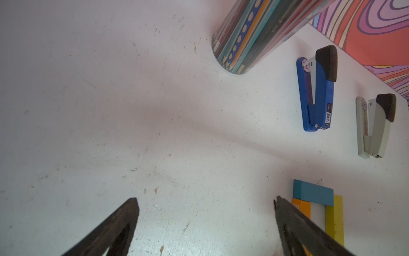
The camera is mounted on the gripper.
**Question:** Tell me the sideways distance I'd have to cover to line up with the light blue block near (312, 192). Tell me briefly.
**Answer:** About 186 millimeters to the right, I think.

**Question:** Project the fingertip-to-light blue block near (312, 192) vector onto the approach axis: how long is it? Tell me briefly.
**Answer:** Roughly 109 millimeters.

